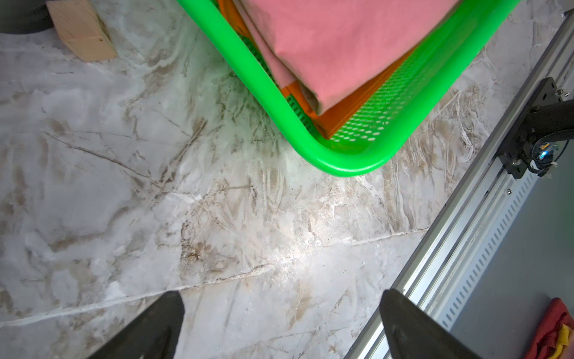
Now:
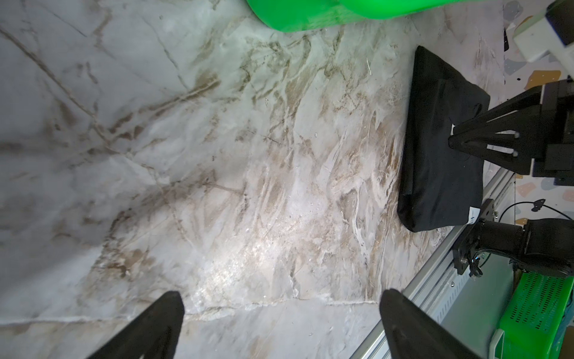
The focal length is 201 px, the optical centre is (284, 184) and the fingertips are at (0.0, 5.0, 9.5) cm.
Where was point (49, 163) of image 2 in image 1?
[141, 210]
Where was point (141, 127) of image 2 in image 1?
[174, 172]
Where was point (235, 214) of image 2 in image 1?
[249, 201]
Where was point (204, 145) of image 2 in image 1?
[212, 166]
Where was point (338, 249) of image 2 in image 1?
[346, 199]
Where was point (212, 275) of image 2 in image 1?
[249, 245]
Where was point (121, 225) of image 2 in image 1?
[185, 231]
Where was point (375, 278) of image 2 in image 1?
[396, 213]
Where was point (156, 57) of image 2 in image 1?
[166, 127]
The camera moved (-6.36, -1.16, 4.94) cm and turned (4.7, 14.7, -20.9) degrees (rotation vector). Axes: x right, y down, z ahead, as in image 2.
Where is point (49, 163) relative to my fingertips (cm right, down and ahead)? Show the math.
In image 1: (141, 210)
Lens distortion: small
Without the rotation = (141, 210) rotated by (-4.7, -14.7, 20.9) degrees = (40, 157)
Parallax in x = 40 - 49 = -9 px, too small to triangulate
Depth ≈ 10.9 cm
Right of the camera = (x - centre x) * depth / focal length = (49 - 284) * 10.9 / 201 = -12.7 cm
Down from the camera = (y - centre y) * depth / focal length = (163 - 184) * 10.9 / 201 = -1.1 cm
From the fingertips = (right, down, depth) - fingertips = (-12.7, -1.1, 10.9) - (0.0, 5.0, 9.5) = (-12.7, -6.1, 1.4) cm
Would closing now pinch that exact spot? no
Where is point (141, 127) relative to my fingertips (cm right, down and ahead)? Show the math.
In image 1: (174, 172)
Lens distortion: small
Without the rotation = (174, 172) rotated by (-4.7, -14.7, 20.9) degrees = (109, 131)
Parallax in x = 109 - 141 = -32 px
Pixels from centre = 109 - 284 = -175 px
Depth = (focal length * move right - pixels from centre * move ahead) / parallax = (201 * (-6.36) - (-175) * 4.94) / (-32) = (-1278.36 - (-864.5)) / (-32) = -413.86 / (-32) = 12.9 cm
Right of the camera ≈ -9.1 cm
Down from the camera ≈ -3.5 cm
From the fingertips = (right, down, depth) - fingertips = (-9.1, -3.5, 12.9) - (0.0, 5.0, 9.5) = (-9.1, -8.5, 3.4) cm
Would closing now pinch that exact spot? no
